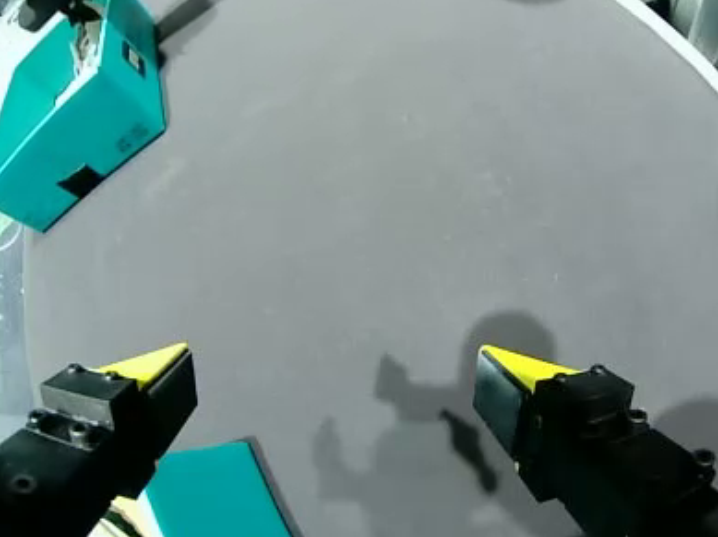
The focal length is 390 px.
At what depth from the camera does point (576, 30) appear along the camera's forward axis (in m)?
0.340

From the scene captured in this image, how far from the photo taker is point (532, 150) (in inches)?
12.66

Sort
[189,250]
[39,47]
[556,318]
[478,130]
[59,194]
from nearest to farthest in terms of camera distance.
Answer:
[556,318], [478,130], [189,250], [59,194], [39,47]

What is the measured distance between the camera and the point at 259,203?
382 millimetres

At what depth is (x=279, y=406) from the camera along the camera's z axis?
0.322 meters

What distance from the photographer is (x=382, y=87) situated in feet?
1.252

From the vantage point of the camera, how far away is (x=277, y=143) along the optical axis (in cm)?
39.7

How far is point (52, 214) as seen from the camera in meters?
0.465

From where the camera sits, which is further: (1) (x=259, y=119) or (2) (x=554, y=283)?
(1) (x=259, y=119)

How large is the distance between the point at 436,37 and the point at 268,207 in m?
0.270

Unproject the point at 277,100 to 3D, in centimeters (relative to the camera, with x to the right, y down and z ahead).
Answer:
(-9.5, -19.2, 41.5)

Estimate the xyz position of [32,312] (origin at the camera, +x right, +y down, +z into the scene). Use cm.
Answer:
(-50.2, 9.3, 44.9)

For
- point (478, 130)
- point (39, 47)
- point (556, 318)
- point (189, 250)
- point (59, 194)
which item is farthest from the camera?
point (39, 47)

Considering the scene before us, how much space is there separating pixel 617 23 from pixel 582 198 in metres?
0.263

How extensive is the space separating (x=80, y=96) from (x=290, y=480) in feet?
1.537

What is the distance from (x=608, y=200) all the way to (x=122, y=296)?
518 millimetres

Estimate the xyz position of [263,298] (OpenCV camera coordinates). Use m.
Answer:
(-0.088, 0.028, 0.354)

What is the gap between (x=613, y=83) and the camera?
0.313 m

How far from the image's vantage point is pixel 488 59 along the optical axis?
359 mm

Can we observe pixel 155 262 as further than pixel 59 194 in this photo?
No

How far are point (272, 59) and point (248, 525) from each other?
518mm

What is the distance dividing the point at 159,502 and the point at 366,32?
22.51 inches
